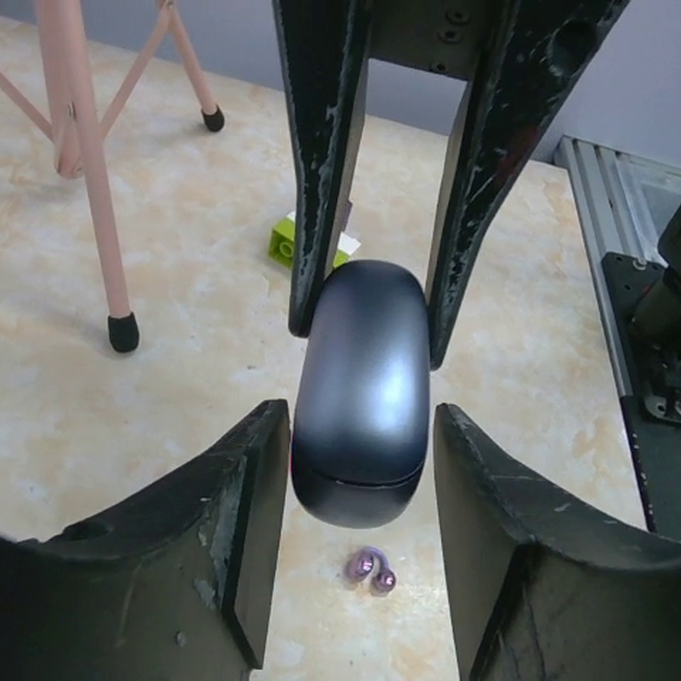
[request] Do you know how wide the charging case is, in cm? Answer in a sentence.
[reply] The estimated width of the charging case is 2.6 cm.
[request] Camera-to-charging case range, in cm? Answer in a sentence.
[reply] From the look of it, the charging case is 11.8 cm from the camera.
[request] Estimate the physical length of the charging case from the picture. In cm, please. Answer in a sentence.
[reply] The length of the charging case is about 5.9 cm.
